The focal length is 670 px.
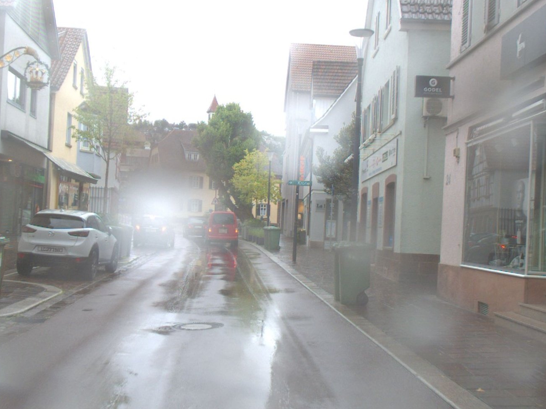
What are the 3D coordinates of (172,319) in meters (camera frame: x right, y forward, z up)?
(-1.51, 10.09, -1.66)

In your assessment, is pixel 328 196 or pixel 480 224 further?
pixel 328 196

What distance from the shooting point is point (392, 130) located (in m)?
19.7

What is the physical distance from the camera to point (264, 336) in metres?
8.87

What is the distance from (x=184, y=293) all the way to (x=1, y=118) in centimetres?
1230

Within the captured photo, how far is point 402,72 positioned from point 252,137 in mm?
40405

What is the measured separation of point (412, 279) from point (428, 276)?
0.41m

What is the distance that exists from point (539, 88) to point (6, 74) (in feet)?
59.6

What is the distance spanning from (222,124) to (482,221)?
42995mm

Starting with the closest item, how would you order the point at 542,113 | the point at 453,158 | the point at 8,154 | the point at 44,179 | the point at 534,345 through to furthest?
the point at 534,345, the point at 542,113, the point at 453,158, the point at 8,154, the point at 44,179

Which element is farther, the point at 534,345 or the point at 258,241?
the point at 258,241

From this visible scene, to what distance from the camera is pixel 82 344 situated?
7.93 meters

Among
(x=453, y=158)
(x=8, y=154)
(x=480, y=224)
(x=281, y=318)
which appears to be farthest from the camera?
(x=8, y=154)

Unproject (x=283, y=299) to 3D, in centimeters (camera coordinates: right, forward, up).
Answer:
(19, 1276, -172)

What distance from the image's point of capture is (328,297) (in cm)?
1325

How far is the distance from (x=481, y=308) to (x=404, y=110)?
7526mm

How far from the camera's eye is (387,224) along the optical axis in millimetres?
19962

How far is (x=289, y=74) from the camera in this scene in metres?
61.7

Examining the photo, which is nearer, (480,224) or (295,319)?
(295,319)

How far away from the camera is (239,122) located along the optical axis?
182 ft

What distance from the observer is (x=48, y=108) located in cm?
2825

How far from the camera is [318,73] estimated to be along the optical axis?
43.3 metres

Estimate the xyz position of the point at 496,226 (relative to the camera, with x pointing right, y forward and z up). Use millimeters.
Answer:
(4134, 12666, -389)
